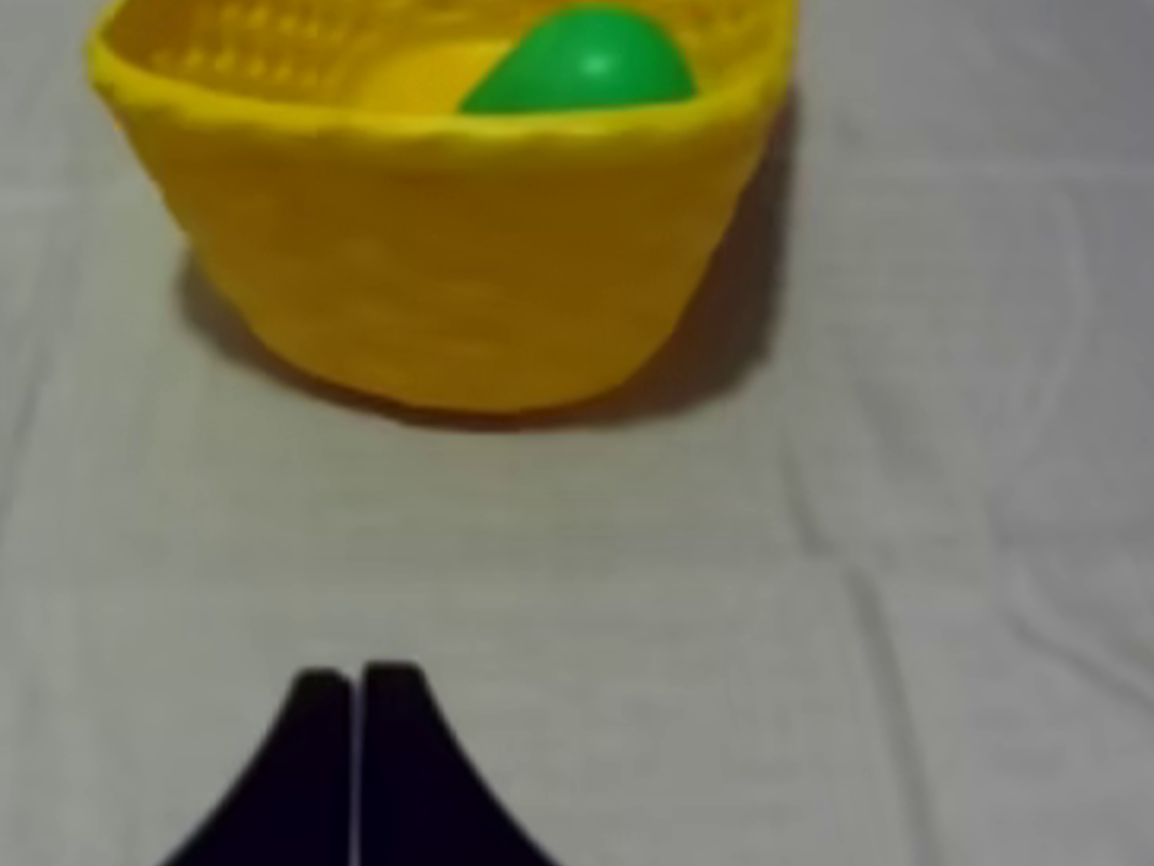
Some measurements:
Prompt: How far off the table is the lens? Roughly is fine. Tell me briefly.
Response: It's 0.26 metres up.

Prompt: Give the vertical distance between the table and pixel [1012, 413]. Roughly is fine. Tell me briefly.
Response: It's 0.00 metres up.

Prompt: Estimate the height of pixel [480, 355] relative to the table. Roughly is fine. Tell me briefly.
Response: It's 0.03 metres up.

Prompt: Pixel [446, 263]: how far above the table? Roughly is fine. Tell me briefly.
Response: Its height is 0.06 metres.

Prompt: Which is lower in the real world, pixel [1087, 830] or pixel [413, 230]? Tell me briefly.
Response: It's pixel [1087, 830].

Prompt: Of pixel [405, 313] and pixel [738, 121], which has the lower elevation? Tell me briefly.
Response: Pixel [405, 313] is lower.

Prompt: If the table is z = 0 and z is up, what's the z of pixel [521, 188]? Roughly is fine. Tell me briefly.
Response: Its height is 0.09 metres.

